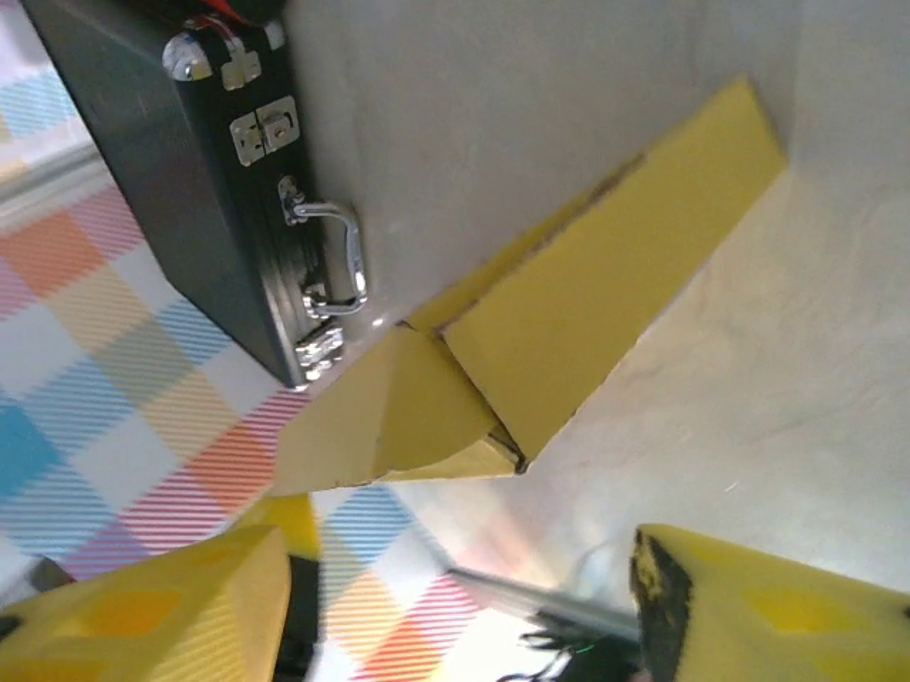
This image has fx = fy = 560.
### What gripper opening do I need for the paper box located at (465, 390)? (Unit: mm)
35mm.

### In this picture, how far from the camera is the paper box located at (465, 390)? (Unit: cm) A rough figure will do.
11cm.

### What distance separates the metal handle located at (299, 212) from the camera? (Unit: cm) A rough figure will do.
34cm.

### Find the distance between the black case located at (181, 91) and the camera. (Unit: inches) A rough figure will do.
11in.

